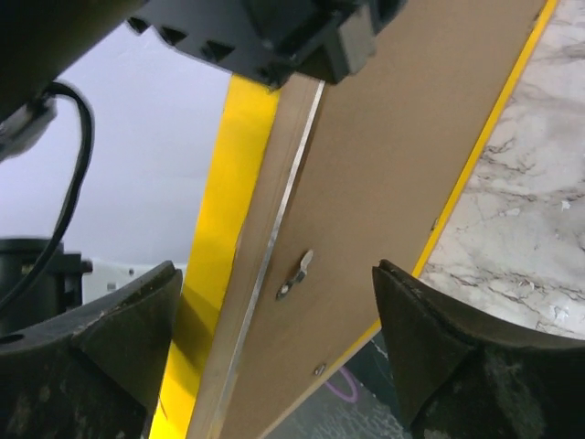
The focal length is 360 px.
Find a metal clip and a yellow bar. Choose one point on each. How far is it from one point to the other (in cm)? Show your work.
Metal clip: pixel (307, 256), depth ≈ 16.2 cm
Yellow bar: pixel (250, 105), depth ≈ 10.8 cm
Gap across the image ≈ 5.4 cm
Depth gap = 16.2 - 10.8 = 5.4 cm
Total distance = √(gap across the image² + depth gap²) = √(5.4² + 5.4²) = 7.6 cm
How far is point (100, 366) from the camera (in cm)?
8.4
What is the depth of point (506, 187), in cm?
34.5
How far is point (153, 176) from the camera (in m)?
0.644
